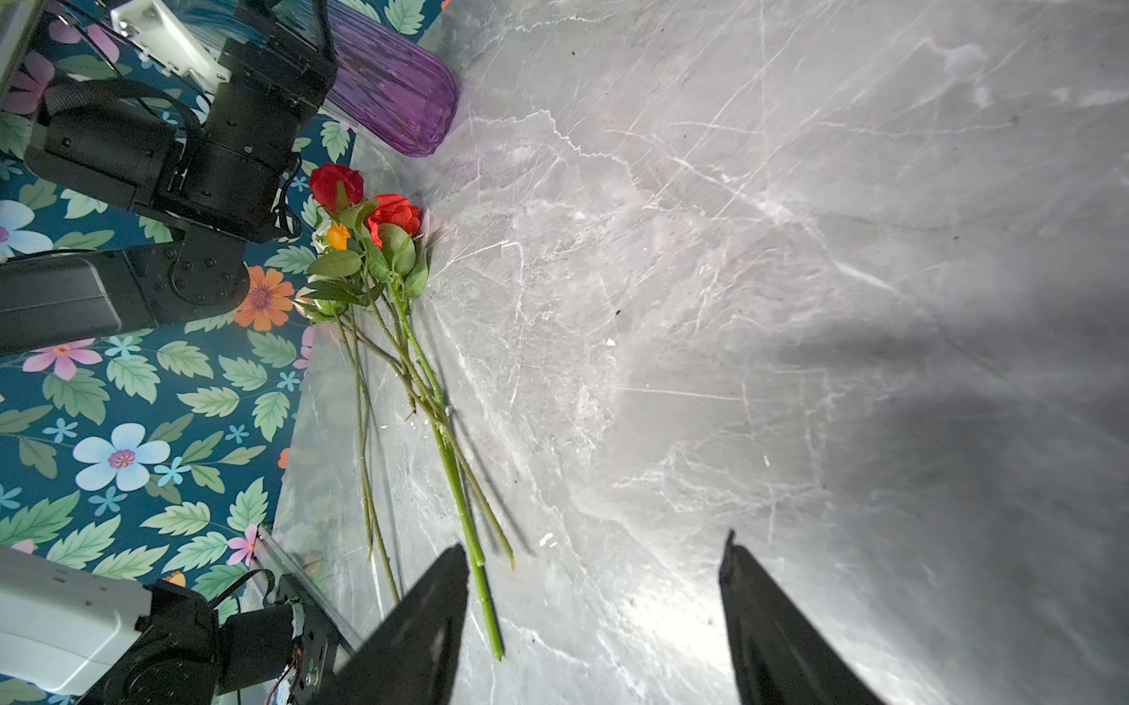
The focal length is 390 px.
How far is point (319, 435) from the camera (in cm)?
54.5
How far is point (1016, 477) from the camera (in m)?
0.114
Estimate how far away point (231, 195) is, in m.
0.319
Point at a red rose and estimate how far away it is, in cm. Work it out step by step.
Position in the image: (331, 174)
Endpoints: (313, 196), (361, 175)
Span in pixels = √((361 − 313)² + (196 − 175)²) = 52 px
True span ≈ 5.5 cm
Distance from the camera = focal length × true span / span in pixels = 390 × 5.5 / 52 = 41.2 cm
